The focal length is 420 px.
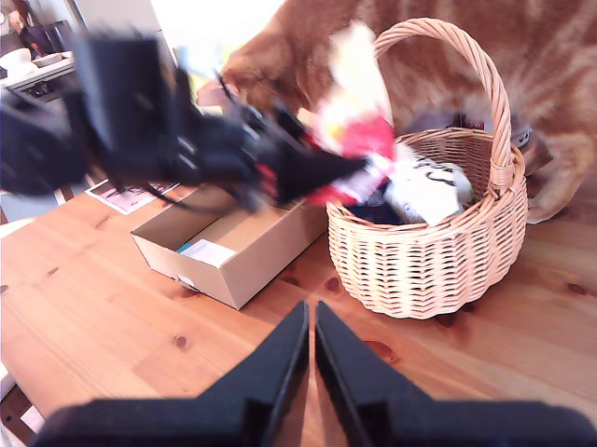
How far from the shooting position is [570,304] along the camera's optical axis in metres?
0.41

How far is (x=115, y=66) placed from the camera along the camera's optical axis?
0.28 metres

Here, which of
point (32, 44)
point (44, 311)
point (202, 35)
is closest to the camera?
point (44, 311)

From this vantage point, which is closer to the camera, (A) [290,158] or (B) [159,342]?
(A) [290,158]

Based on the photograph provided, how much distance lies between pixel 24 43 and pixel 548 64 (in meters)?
2.62

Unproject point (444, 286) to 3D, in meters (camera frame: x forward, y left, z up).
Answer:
(0.395, -0.130, -0.057)

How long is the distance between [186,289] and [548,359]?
0.42 meters

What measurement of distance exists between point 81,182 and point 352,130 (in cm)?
20.5

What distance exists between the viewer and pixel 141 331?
0.52 meters

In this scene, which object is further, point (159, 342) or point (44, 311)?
point (44, 311)

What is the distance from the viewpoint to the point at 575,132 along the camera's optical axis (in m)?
0.46

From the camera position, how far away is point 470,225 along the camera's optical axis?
361mm

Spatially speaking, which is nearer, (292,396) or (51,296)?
(292,396)

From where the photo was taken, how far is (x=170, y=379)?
0.45 m

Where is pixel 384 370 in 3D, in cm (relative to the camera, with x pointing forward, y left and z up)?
(8.9, -1.7, -3.0)

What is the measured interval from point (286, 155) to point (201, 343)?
277mm

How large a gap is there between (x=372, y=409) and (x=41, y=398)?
0.53m

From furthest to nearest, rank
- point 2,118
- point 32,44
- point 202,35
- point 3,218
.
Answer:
1. point 32,44
2. point 3,218
3. point 202,35
4. point 2,118

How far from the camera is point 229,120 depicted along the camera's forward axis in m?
0.32

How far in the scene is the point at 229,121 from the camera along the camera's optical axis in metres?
0.32

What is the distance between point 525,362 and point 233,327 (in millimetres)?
299

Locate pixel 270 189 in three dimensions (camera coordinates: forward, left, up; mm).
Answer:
(304, 24, 26)

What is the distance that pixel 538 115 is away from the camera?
467 millimetres
